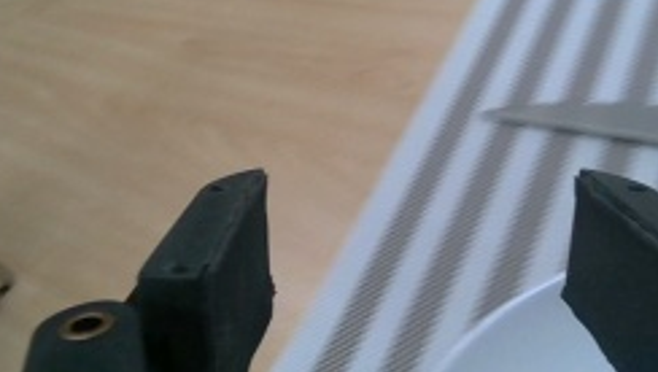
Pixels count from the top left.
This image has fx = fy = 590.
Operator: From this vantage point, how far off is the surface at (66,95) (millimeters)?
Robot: ~370 millimetres
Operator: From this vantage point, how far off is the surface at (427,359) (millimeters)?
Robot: ~199 millimetres
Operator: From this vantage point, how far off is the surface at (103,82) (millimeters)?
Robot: ~365 millimetres
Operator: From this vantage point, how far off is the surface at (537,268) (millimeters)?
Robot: ~204 millimetres
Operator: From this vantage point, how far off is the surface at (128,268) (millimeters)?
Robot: ~269 millimetres
